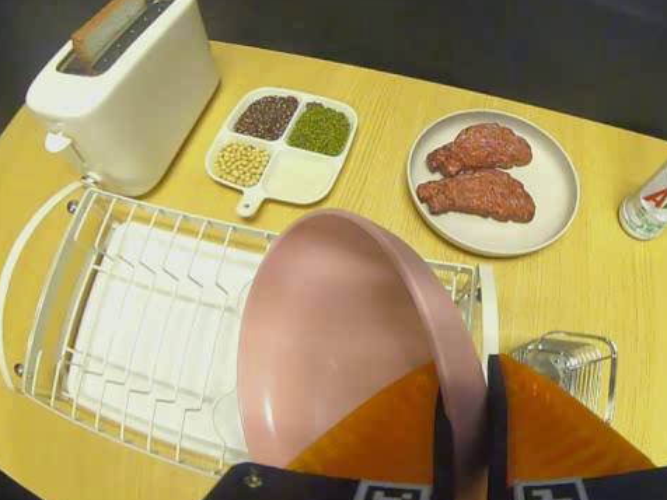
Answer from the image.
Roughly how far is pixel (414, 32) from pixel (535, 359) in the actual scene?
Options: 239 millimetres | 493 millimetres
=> 493 millimetres
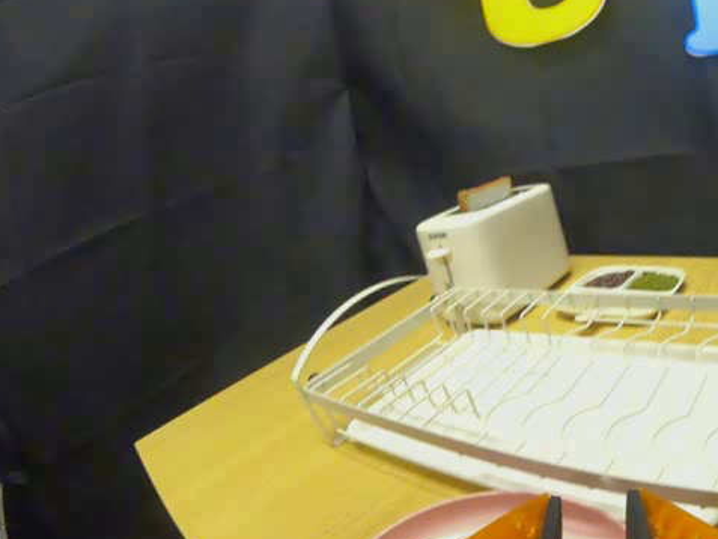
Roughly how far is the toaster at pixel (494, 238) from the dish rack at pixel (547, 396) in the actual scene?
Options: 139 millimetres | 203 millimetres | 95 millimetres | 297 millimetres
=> 297 millimetres
